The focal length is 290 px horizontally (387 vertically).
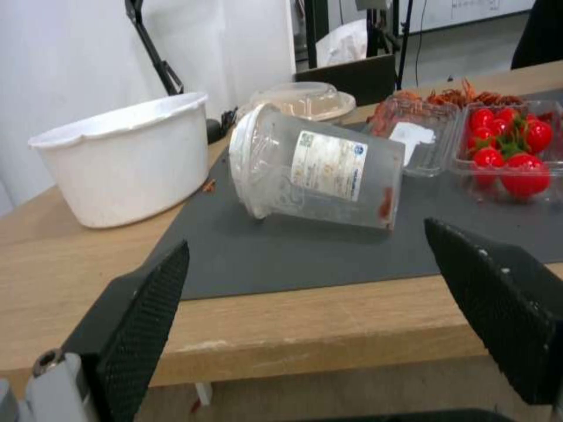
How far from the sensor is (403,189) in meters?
0.308

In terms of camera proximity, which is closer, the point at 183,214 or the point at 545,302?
the point at 545,302

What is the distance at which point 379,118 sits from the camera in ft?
1.423

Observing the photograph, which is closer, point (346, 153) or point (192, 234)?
point (346, 153)

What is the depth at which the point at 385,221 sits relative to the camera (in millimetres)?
238

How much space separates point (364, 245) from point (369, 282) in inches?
1.55

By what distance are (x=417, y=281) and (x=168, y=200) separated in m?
0.298

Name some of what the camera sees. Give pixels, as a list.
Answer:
- clear plastic cup (317, 170)

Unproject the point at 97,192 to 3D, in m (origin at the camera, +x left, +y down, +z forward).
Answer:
(0.213, -0.018, 0.336)

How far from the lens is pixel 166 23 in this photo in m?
0.733

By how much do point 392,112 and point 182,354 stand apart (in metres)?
0.391

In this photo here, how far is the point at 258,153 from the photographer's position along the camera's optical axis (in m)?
0.262

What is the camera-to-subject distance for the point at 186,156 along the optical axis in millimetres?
375

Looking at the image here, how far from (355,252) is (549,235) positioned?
0.143 meters

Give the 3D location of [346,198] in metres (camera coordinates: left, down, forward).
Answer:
(-0.055, -0.009, 0.238)

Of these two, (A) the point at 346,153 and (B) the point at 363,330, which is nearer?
(B) the point at 363,330

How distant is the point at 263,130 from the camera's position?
0.266 meters

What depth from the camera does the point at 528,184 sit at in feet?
0.796
